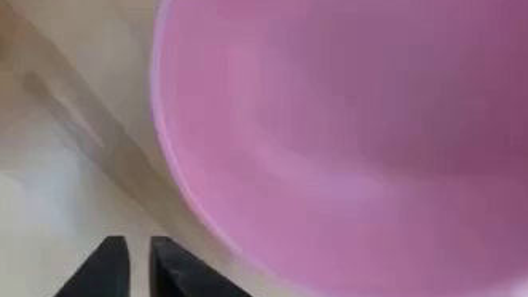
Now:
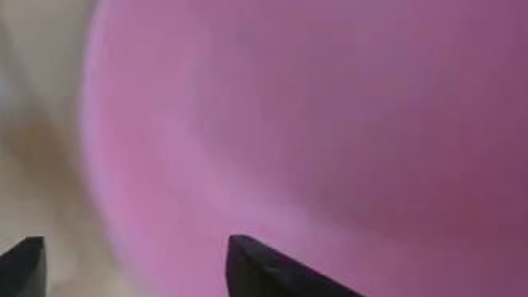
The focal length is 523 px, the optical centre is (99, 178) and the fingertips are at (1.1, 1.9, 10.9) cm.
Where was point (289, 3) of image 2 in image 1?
[316, 0]
